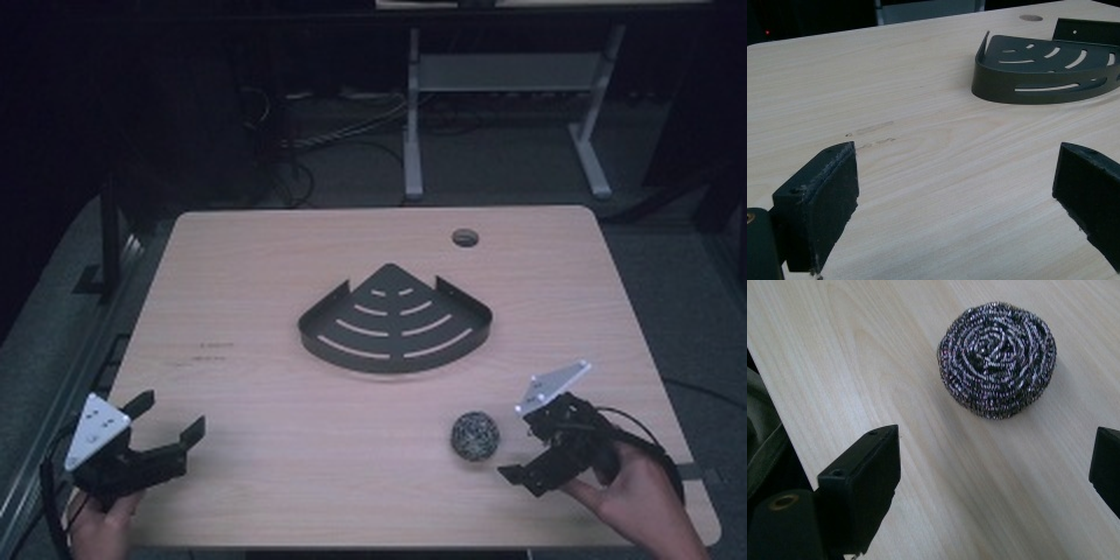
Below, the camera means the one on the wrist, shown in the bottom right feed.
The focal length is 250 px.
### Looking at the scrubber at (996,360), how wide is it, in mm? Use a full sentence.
Side to side, the width of the scrubber at (996,360) is about 58mm.

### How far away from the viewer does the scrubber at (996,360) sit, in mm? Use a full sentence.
The z-distance from the camera to the scrubber at (996,360) is 120mm.

